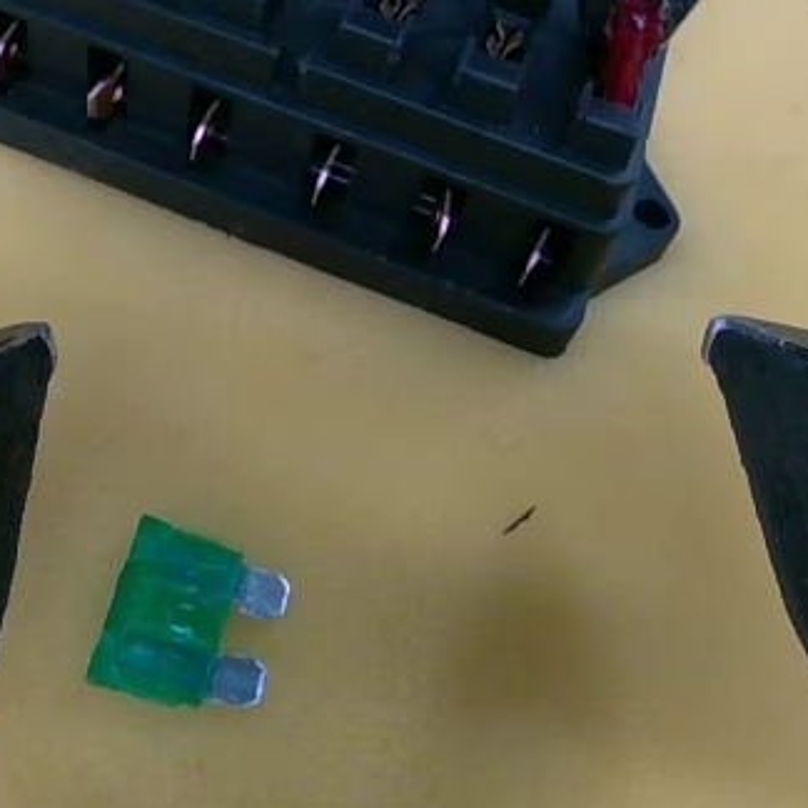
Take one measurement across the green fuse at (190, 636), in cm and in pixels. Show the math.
True size: about 1.7 cm
Opposite edges: (168, 703), (221, 545)
Size in pixels = sqrt((221 - 168)^2 + (703 - 545)^2) = 167 px
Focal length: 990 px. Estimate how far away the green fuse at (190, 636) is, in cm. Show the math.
Distance = focal length * true size / size in pixels = 990 * 1.7 / 167 = 10.1 cm
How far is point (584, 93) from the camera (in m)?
0.121
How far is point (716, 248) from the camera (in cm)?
14.8
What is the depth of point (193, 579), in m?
0.108
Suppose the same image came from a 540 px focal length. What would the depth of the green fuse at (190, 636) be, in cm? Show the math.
Distance = focal length * true size / size in pixels = 540 * 1.7 / 167 = 5.5 cm
